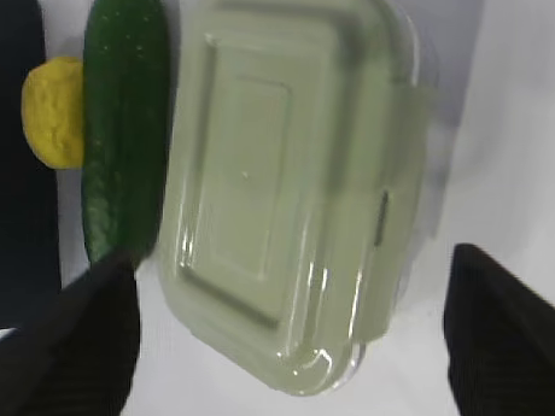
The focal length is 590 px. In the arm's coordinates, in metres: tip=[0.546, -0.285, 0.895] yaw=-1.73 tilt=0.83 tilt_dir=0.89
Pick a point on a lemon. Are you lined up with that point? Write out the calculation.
Lemon: at (53, 115)
Going straight down, the gripper lands at: (515, 220)
Gap right in the image ~ -0.258 m
Gap up in the image ~ 0.042 m
Image right, in the arm's axes = (cos(yaw), sin(yaw)) = (cos(-1.73), sin(-1.73)) = (-0.159, -0.987)
Image up, in the arm's axes = (-sin(yaw), cos(yaw)) = (0.987, -0.159)
Move = gap right * image right + gap up * image up = -0.258 * (-0.159, -0.987) + 0.042 * (0.987, -0.159) = (0.082, 0.248) m
New position = tip + move = (0.546, -0.285) + (0.082, 0.248) = (0.628, -0.037) m
Distance to move = sqrt(0.082**2 + 0.248**2) = 0.261 m
Lined up (within 0.02 m)? 0.261 >= 0.02, so no
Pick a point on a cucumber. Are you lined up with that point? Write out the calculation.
Cucumber: at (126, 36)
Going straight down, the gripper lands at: (515, 220)
Gap right in the image ~ -0.189 m
Gap up in the image ~ 0.081 m
Image right, in the arm's axes = (cos(yaw), sin(yaw)) = (cos(-1.73), sin(-1.73)) = (-0.159, -0.987)
Image up, in the arm's axes = (-sin(yaw), cos(yaw)) = (0.987, -0.159)
Move = gap right * image right + gap up * image up = -0.189 * (-0.159, -0.987) + 0.081 * (0.987, -0.159) = (0.110, 0.174) m
New position = tip + move = (0.546, -0.285) + (0.110, 0.174) = (0.656, -0.111) m
Distance to move = sqrt(0.110**2 + 0.174**2) = 0.206 m
Lined up (within 0.02 m)? 0.206 >= 0.02, so no
